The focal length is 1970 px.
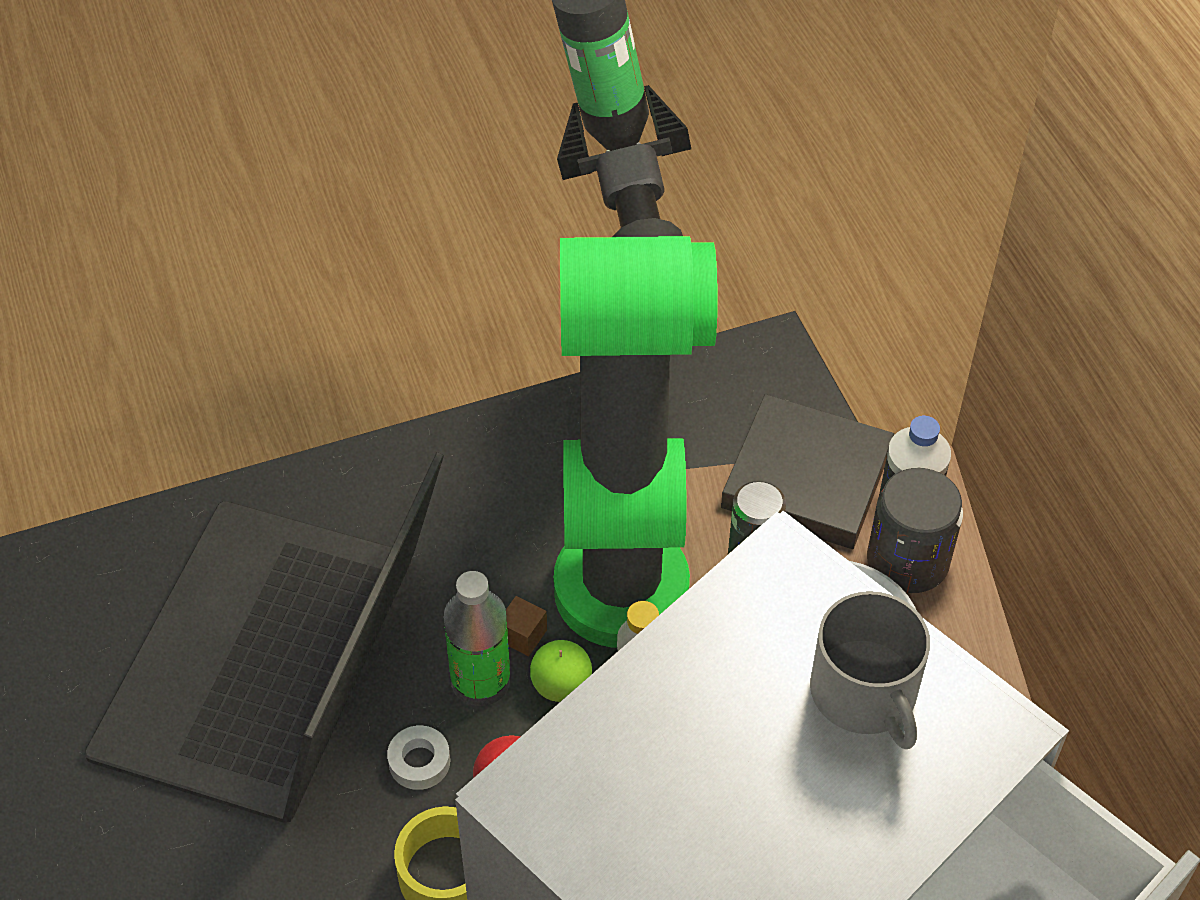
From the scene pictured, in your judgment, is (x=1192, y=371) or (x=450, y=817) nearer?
(x=450, y=817)

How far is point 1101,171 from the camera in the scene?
2.071 m

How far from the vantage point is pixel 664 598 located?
6.585ft

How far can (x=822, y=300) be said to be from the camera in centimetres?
332.2

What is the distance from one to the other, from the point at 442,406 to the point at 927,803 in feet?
5.733

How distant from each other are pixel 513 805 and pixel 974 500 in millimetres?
1260

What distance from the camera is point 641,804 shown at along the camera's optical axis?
1.548 metres

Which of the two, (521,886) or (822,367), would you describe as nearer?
(521,886)

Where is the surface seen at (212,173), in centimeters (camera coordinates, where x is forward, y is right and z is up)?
(349.6, -68.8, 49.1)

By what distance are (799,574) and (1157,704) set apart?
80.6 centimetres

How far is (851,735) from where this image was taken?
1586mm

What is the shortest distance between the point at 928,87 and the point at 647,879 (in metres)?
2.416

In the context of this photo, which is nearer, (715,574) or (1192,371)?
(715,574)

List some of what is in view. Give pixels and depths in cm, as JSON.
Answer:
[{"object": "mug", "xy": [871, 654], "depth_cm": 162.6}]

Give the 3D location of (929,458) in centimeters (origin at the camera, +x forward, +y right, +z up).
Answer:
(202.4, 33.9, -0.9)

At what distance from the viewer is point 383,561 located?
6.765 feet

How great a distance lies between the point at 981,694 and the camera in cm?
160.9

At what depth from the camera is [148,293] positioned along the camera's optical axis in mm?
3326
